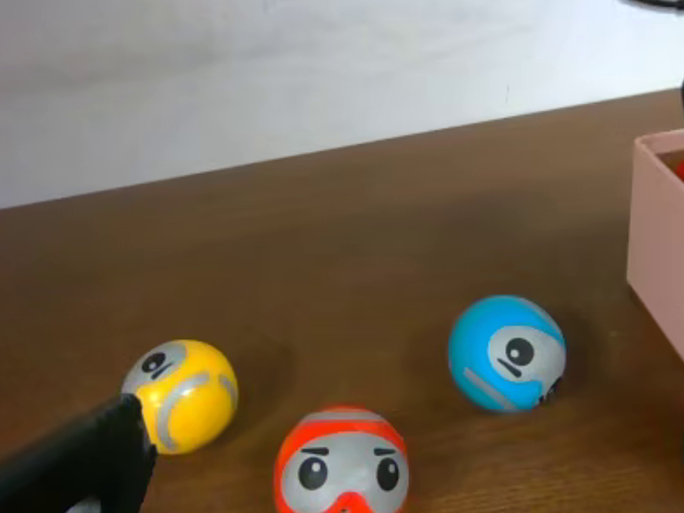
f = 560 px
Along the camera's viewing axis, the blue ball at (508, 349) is 26.3 cm out.
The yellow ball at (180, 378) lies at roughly 27.7 cm from the camera.
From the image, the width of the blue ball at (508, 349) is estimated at 5.6 cm.
